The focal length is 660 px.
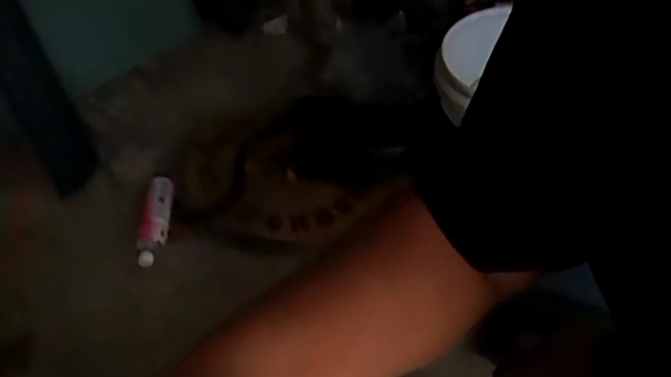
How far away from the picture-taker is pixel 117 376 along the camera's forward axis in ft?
4.806

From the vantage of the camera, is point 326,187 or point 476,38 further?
point 326,187

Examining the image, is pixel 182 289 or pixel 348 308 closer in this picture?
pixel 348 308

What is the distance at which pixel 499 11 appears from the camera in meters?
1.404

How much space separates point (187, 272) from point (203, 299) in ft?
0.232

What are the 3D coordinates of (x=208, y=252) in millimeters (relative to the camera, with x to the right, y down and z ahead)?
(-287, 145, 1479)

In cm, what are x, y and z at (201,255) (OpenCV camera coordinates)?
(-30.1, 15.0, 147.4)

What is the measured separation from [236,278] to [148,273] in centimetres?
19.4

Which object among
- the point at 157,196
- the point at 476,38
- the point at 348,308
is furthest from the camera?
the point at 157,196

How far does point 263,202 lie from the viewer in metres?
1.491

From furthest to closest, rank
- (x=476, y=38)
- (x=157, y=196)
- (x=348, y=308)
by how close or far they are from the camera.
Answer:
1. (x=157, y=196)
2. (x=476, y=38)
3. (x=348, y=308)

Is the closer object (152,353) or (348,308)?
(348,308)

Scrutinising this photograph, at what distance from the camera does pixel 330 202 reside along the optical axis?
150.4 cm

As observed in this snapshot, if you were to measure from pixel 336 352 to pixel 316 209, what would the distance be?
3.740ft

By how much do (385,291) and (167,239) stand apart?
3.885 feet

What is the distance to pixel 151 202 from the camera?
4.955ft

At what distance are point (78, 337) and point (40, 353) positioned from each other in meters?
0.089

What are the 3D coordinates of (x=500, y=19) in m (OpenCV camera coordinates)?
(0.358, -0.367, 1.424)

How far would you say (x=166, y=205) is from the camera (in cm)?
151.6

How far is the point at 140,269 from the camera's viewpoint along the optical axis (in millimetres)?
1450

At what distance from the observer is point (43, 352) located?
1.436 m

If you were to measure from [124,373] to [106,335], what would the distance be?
0.092 m

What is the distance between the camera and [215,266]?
4.756 feet
